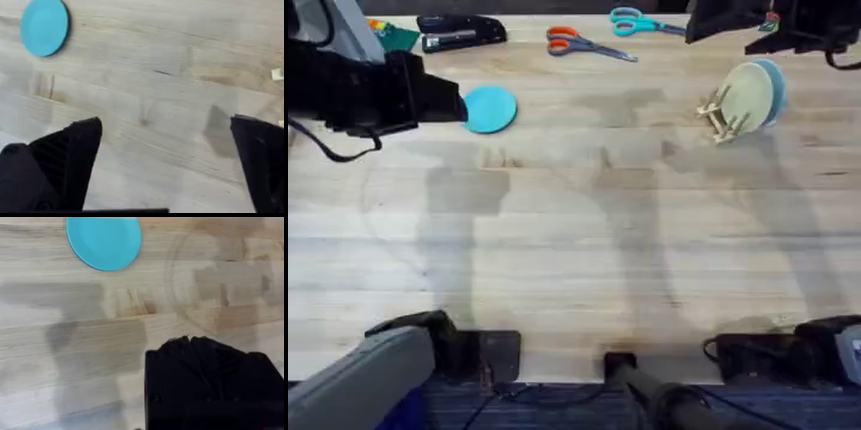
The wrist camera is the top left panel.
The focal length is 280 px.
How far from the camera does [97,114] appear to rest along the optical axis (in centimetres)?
49.6

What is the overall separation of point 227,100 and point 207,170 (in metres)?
0.107

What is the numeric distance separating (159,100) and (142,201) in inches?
6.47

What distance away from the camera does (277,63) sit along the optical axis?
368 millimetres

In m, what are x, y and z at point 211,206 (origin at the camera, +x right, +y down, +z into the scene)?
(0.102, 0.145, 0.407)

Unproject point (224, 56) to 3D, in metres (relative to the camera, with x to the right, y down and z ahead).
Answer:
(0.120, -0.073, 0.400)

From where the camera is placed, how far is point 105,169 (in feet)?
1.600

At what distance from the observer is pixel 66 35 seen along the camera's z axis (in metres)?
0.525

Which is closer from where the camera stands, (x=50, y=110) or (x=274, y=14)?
(x=274, y=14)

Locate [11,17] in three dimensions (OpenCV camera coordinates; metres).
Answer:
(-0.260, -0.180, 0.590)

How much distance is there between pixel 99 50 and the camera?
49.6 cm

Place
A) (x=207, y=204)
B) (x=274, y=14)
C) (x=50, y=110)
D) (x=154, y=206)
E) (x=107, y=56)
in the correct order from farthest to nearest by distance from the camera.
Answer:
(x=50, y=110) > (x=107, y=56) > (x=154, y=206) > (x=207, y=204) > (x=274, y=14)

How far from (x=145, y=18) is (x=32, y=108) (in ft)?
0.920

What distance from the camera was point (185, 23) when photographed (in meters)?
0.427

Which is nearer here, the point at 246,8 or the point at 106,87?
the point at 246,8

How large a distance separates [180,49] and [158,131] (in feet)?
0.436

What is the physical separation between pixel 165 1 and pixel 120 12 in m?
0.081

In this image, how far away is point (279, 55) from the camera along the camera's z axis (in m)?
0.367

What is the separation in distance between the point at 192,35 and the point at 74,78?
0.227m

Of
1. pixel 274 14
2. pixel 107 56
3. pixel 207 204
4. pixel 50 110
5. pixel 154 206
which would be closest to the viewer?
pixel 274 14

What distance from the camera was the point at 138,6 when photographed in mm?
462

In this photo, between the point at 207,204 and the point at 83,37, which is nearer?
the point at 207,204

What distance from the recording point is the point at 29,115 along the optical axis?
0.565m
